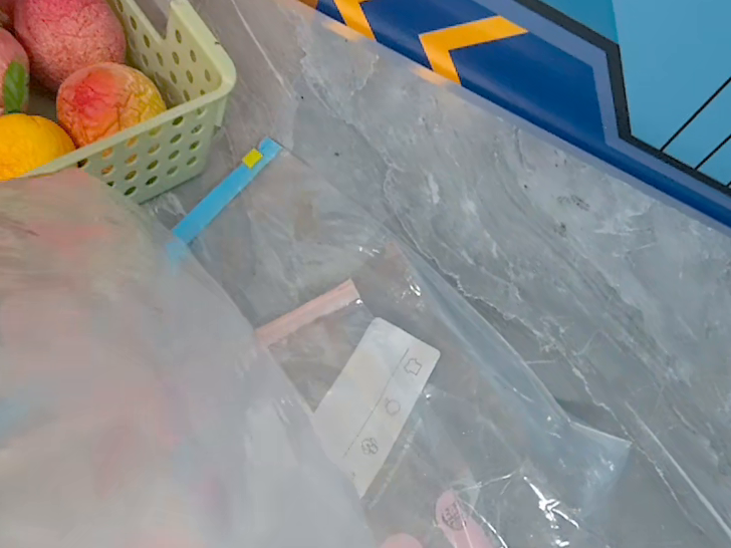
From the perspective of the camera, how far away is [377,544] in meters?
0.39

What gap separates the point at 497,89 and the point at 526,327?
0.22 meters

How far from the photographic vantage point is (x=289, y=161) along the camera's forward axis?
1.652 ft

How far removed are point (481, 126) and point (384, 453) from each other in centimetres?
28.5

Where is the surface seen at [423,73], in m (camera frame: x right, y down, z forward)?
(0.049, -0.152, 0.592)

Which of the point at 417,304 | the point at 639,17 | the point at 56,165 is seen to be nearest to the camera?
the point at 56,165

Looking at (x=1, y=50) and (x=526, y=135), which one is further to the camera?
(x=526, y=135)

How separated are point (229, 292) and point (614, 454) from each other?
0.29 meters

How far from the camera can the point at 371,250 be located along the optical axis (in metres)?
0.49

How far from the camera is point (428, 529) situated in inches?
15.93

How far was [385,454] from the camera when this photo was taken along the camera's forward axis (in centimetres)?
41.9

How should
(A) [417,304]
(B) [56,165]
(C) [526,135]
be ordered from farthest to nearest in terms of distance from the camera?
1. (C) [526,135]
2. (A) [417,304]
3. (B) [56,165]

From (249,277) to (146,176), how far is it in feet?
0.27

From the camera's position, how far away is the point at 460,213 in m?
0.53

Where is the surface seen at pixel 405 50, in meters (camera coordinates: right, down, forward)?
(0.035, -0.176, 0.619)

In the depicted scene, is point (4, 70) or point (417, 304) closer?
point (4, 70)

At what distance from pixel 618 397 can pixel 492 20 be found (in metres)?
0.30

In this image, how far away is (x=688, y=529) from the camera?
46.2cm

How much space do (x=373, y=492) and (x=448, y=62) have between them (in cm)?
36.7

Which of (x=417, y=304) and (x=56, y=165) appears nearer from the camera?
(x=56, y=165)

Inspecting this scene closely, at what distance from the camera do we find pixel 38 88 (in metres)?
0.44

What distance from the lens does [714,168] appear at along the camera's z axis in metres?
0.61

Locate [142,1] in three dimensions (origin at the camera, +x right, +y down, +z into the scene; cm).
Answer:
(-13.6, -15.2, 44.9)
